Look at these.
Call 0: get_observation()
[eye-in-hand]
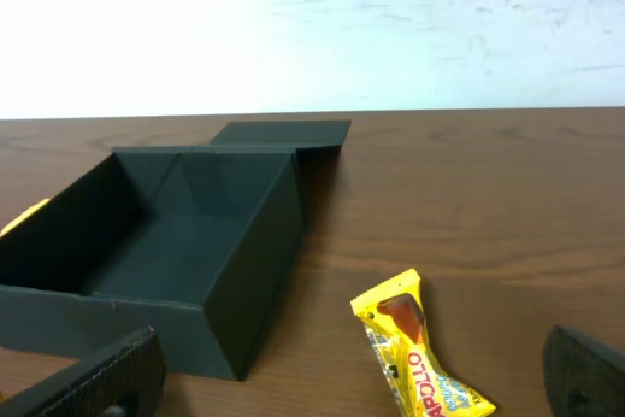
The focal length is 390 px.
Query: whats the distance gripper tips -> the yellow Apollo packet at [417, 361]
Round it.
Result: 15 centimetres
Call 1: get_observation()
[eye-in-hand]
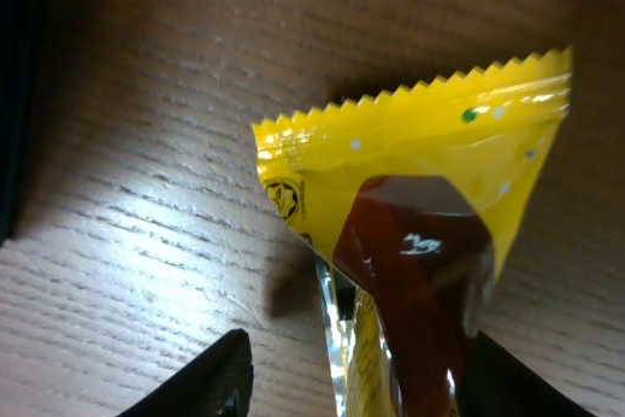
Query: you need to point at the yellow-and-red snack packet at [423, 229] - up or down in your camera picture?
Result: Up
